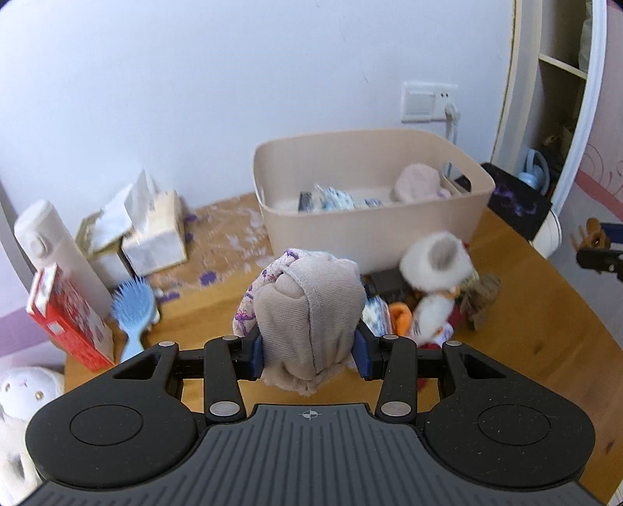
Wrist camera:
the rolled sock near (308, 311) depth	0.116 m
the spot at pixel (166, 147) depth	0.404 m
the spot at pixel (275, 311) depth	0.117 m
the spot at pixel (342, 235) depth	0.290 m
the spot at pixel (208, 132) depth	0.419 m
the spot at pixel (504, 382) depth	0.062 m
